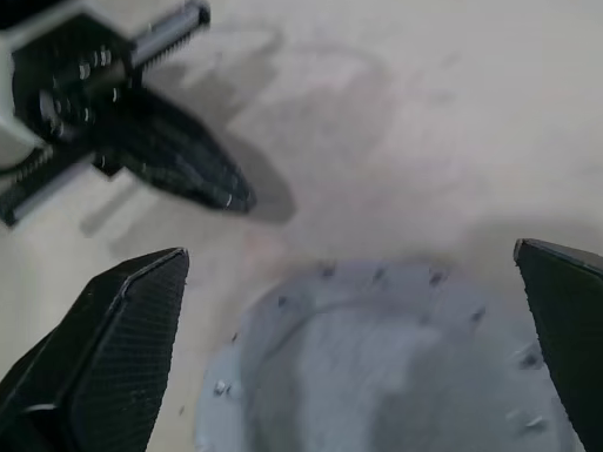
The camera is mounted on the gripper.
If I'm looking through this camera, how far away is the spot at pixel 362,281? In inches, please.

6.4 inches

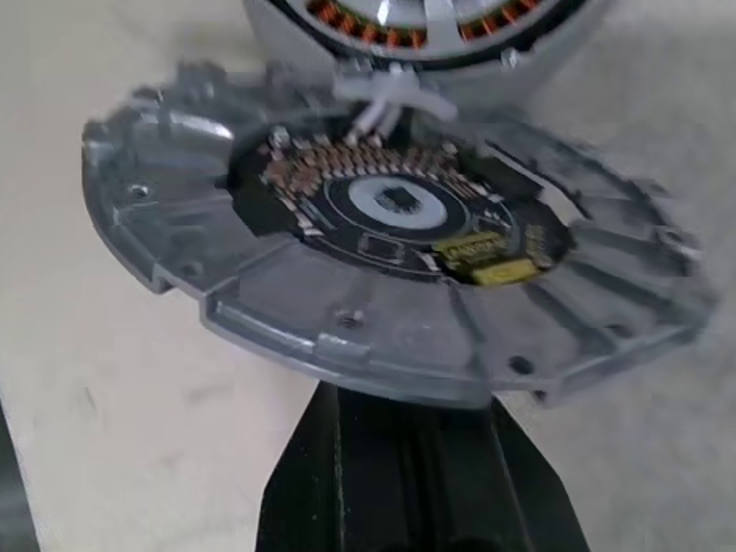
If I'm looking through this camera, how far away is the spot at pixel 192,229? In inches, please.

3.3 inches

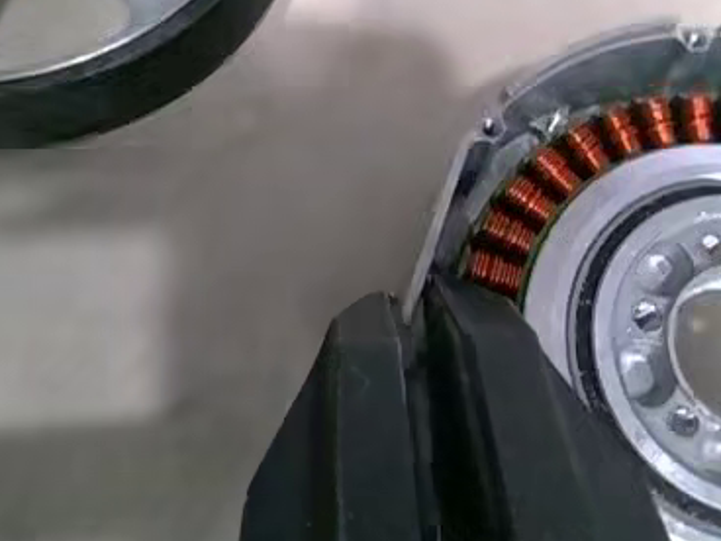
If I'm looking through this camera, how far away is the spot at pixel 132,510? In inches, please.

4.1 inches

